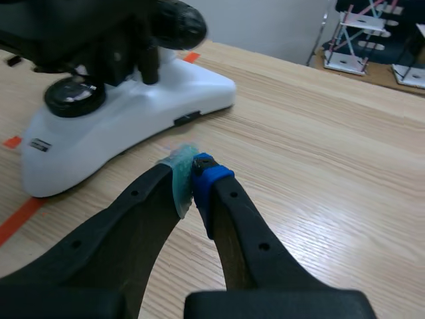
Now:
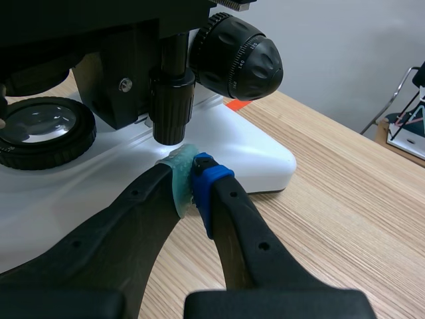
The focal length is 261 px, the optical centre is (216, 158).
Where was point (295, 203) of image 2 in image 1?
[242, 112]
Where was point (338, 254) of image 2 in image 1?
[272, 134]
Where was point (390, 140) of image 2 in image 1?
[327, 64]
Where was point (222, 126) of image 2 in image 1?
[181, 72]
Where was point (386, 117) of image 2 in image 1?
[322, 46]
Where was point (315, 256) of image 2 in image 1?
[258, 138]
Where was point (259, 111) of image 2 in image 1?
[206, 61]
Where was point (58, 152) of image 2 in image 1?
[92, 102]
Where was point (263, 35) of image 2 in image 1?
[190, 6]
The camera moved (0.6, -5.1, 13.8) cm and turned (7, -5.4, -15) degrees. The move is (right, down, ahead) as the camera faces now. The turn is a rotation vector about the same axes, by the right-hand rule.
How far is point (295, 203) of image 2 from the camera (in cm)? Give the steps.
Match in image 1: (242, 112)
Lens distortion: small
With the camera's turn undone = (242, 112) rotated by (-7, 5.4, 15) degrees = (273, 155)
Shift in y = 155 - 203 = -48 px
Pixels from centre = 155 - 158 = -3 px
Depth = (focal length * move down - pixels from centre * move ahead) / shift = (261 * (-5.1) - (-3) * 13.8) / (-48) = (-1331.1 - (-41.4)) / (-48) = -1289.7 / (-48) = 26.9 cm
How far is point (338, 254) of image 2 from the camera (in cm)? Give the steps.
Match in image 1: (272, 134)
Lens distortion: small
With the camera's turn undone = (272, 134) rotated by (-7, 5.4, 15) degrees = (298, 184)
Shift in y = 184 - 254 = -70 px
Pixels from centre = 184 - 158 = 26 px
Depth = (focal length * move down - pixels from centre * move ahead) / shift = (261 * (-5.1) - 26 * 13.8) / (-70) = (-1331.1 - 358.8) / (-70) = -1689.9 / (-70) = 24.1 cm
